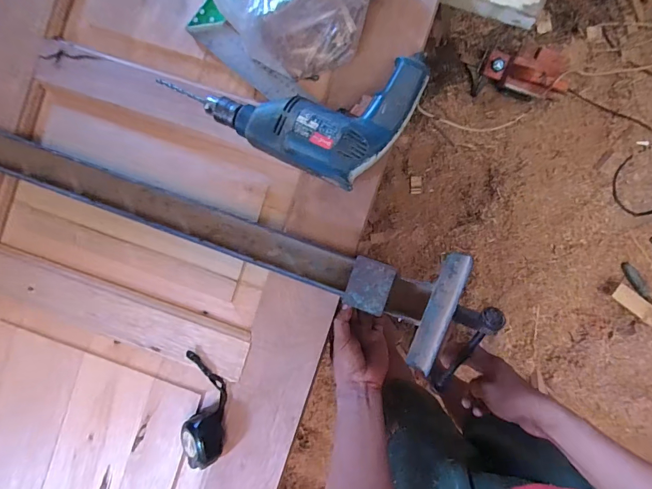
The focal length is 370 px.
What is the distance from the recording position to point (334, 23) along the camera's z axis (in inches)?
18.28

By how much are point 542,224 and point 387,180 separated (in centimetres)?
55.6

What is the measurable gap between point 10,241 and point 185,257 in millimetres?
287

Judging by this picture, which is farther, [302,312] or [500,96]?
[500,96]

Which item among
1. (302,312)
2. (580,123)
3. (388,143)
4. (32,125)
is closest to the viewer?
(388,143)

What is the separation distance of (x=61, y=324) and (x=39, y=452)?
0.641ft

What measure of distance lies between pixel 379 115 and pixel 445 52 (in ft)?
3.291

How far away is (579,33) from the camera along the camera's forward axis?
1.227 metres

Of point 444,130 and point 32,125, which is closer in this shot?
point 32,125

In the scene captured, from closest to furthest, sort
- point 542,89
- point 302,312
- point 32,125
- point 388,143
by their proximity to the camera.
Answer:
point 388,143, point 302,312, point 32,125, point 542,89

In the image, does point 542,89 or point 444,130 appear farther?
point 444,130

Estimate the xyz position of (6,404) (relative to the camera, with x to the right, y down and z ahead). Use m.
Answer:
(-0.469, 0.238, 0.613)

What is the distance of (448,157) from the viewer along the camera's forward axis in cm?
127.7

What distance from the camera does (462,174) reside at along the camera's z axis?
4.151 ft

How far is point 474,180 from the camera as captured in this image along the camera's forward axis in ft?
4.122

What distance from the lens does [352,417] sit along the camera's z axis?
45.5 cm

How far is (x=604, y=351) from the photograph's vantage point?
1.151 m

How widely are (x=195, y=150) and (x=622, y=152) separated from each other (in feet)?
4.503

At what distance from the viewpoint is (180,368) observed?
55.8cm

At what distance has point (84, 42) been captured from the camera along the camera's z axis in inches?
23.37

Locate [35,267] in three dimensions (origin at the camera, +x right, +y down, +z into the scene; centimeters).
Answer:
(-41.9, 3.4, 59.6)

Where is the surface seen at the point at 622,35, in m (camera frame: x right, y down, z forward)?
(1.055, -0.744, 1.218)

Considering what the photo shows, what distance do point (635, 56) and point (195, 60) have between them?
149.5cm
